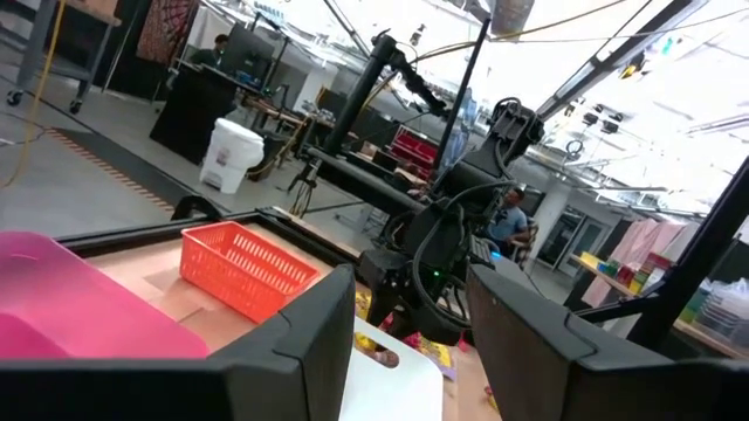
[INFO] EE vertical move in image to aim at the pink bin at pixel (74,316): down
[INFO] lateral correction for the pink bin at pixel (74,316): 24.5 cm to the left
